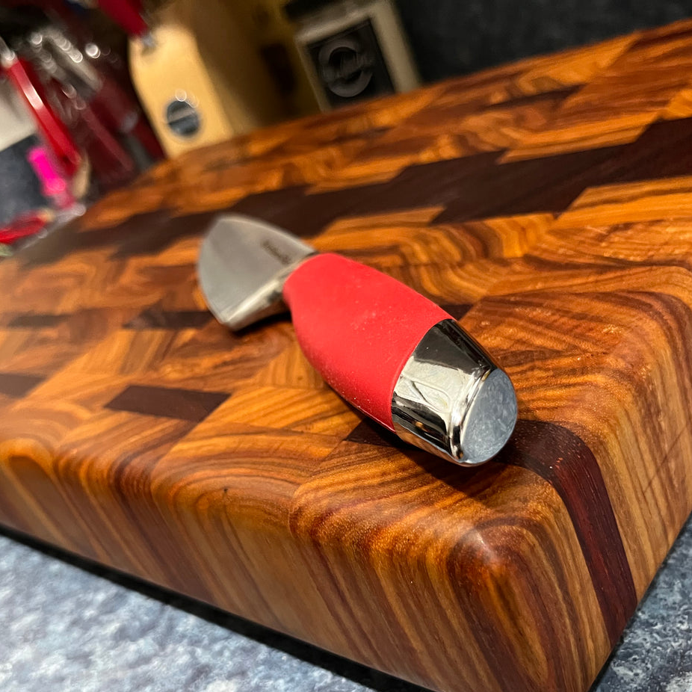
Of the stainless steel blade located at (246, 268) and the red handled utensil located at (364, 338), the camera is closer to the red handled utensil.
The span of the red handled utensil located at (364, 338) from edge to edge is 1.4 inches.
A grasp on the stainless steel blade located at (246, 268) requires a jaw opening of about 1.6 inches.
